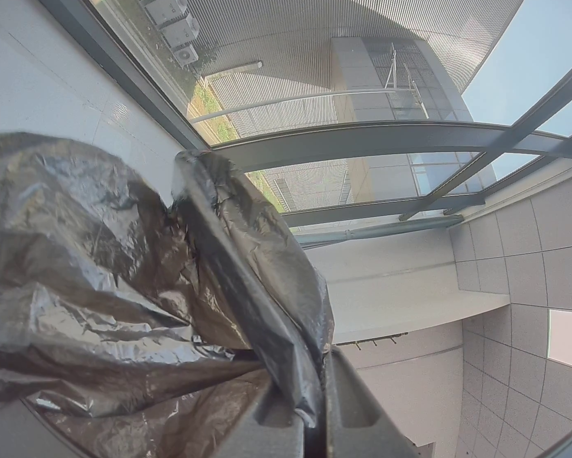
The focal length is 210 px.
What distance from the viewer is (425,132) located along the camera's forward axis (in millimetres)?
941

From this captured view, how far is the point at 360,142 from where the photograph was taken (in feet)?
3.147

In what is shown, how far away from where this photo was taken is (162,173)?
0.834 metres

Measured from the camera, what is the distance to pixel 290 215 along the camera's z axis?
85.30 inches

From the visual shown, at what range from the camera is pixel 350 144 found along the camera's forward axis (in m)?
0.964

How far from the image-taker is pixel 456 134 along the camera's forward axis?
924mm
